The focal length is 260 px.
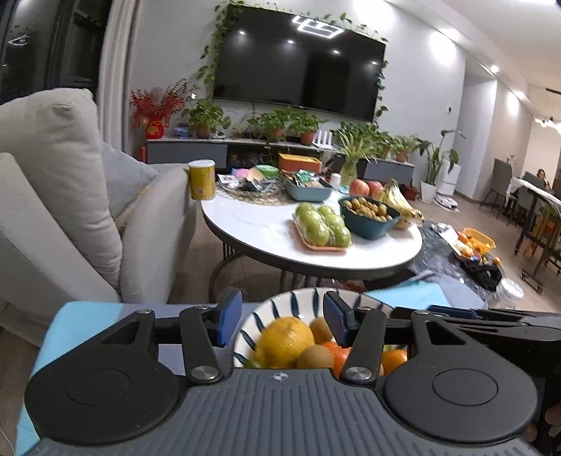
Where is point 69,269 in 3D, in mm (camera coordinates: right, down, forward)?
(-335, 55, 315)

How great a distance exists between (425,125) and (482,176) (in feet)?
5.679

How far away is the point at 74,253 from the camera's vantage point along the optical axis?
0.332 metres

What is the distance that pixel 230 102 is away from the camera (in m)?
2.140

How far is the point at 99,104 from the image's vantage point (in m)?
1.460

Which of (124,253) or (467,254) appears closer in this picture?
(124,253)

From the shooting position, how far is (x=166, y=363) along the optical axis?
0.644 ft

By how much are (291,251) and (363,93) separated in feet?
8.048

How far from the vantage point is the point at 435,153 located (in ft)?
8.825

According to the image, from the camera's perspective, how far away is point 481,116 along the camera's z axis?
3.045 metres

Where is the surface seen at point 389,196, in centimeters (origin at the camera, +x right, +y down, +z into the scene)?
(39.1, -13.8, 87.8)

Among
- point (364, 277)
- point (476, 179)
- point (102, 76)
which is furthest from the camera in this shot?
point (476, 179)

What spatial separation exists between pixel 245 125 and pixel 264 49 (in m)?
0.753

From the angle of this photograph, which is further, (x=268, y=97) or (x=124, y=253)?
(x=268, y=97)

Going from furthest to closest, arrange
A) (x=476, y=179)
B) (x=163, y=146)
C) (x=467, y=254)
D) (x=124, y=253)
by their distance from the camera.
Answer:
(x=476, y=179) → (x=163, y=146) → (x=467, y=254) → (x=124, y=253)

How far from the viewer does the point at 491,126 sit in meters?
3.034

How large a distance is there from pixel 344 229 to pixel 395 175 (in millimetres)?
2440

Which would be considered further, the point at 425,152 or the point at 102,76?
the point at 425,152

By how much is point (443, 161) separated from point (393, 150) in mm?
791

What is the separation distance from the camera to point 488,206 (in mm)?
3461

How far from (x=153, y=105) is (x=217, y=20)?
0.963 meters

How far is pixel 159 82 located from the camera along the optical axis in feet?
6.057

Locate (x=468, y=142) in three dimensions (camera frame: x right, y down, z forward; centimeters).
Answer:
(306.0, -150.9, 326.0)
